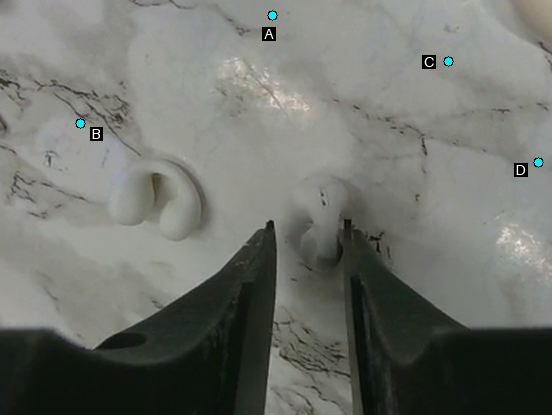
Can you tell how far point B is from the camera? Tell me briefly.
Roughly 16.9 cm from the viewpoint.

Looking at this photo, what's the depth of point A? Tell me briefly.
Maybe 14.0 cm.

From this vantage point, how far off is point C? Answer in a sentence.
Its depth is about 13.0 cm.

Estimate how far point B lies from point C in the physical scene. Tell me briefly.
Estimated: 11.4 cm.

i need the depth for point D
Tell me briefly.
13.3 cm or so.

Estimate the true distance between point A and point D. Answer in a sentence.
I get 8.2 cm.

